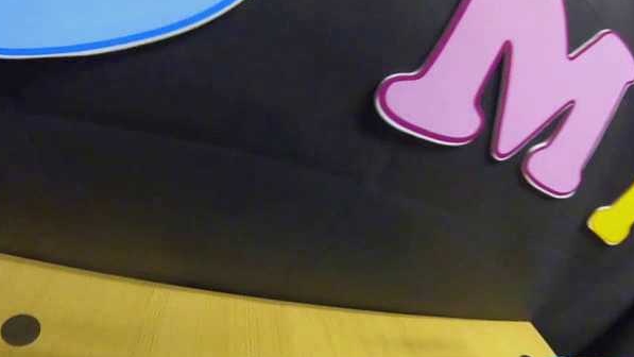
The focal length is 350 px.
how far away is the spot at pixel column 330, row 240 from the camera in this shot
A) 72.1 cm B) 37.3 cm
B
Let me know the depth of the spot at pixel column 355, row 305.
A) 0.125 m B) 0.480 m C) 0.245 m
B
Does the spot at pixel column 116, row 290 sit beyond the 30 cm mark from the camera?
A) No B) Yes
B
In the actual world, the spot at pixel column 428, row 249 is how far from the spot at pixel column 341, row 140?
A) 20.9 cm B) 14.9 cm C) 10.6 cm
A
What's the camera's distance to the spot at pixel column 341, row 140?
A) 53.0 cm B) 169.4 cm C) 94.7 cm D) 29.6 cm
D
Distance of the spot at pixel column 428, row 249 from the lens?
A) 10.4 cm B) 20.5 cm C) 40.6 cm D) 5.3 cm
C
